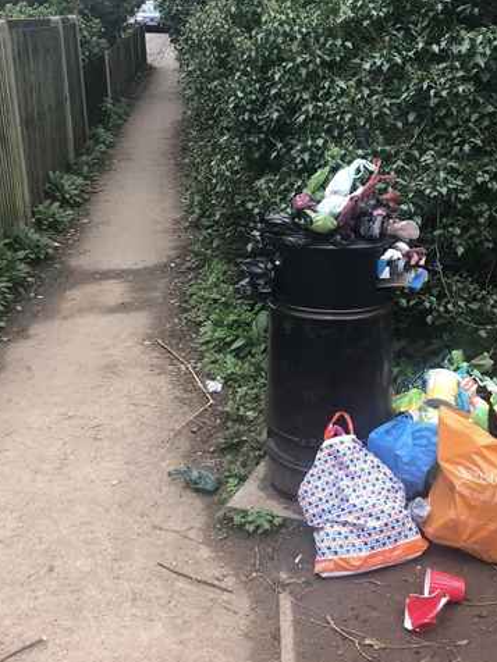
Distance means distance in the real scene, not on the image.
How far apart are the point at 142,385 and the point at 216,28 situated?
138 inches

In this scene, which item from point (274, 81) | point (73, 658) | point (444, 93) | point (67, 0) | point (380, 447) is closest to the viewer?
point (73, 658)

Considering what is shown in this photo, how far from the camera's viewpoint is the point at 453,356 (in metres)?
4.29

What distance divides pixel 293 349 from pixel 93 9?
13993mm

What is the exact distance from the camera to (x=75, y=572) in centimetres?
349

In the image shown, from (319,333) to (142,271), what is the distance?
425cm

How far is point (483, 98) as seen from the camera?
14.8 feet

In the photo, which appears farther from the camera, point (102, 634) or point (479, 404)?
point (479, 404)

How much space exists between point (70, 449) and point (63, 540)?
2.77 feet

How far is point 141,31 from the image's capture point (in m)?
21.7

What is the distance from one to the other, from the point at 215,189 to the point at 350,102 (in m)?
2.20

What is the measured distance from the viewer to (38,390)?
5.27m

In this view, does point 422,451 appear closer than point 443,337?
Yes

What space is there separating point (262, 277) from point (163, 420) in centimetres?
148

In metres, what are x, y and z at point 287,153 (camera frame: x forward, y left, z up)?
(5.41, -0.26, 1.19)

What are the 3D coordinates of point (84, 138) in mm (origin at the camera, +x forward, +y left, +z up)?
(12139, 2435, 2864)

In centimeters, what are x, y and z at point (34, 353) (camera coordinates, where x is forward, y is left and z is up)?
(583, 149, -15)

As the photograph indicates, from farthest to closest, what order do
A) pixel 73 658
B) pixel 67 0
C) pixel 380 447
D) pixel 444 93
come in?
pixel 67 0 > pixel 444 93 > pixel 380 447 > pixel 73 658

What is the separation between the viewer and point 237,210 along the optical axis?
21.2ft

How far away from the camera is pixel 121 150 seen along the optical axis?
42.5 feet

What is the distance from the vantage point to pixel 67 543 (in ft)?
12.1

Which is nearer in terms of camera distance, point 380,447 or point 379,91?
point 380,447

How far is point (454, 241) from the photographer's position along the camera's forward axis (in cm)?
466
